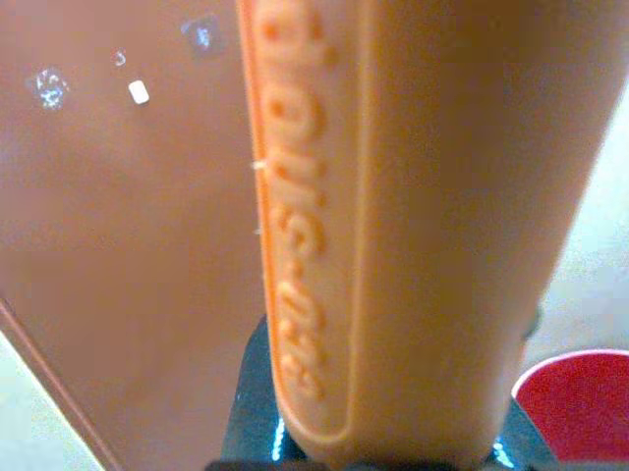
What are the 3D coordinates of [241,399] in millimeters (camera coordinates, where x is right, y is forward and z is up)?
(-14, 71, -29)

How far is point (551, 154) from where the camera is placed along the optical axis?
4.3cm

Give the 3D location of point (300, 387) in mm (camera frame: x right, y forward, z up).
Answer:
(-3, 65, -25)

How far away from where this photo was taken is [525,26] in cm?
3.6

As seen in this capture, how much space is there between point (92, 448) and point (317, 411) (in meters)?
0.956

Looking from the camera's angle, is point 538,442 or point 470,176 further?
point 538,442

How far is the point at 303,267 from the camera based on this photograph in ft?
0.181

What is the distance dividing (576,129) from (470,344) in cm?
2.9

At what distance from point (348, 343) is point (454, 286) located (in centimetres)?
1.7

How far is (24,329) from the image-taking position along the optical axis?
0.712 m

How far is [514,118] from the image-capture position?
0.040m

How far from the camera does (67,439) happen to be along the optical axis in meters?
0.822

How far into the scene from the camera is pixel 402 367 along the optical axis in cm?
5.6

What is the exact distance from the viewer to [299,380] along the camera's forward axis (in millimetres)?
65

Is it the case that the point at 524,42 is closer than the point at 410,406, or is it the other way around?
the point at 524,42

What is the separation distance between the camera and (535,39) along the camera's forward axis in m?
0.037

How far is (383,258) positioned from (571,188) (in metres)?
0.024

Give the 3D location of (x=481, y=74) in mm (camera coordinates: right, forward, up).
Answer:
(16, 38, 16)

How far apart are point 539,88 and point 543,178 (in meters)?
0.010

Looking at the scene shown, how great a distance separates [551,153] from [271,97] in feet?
0.106
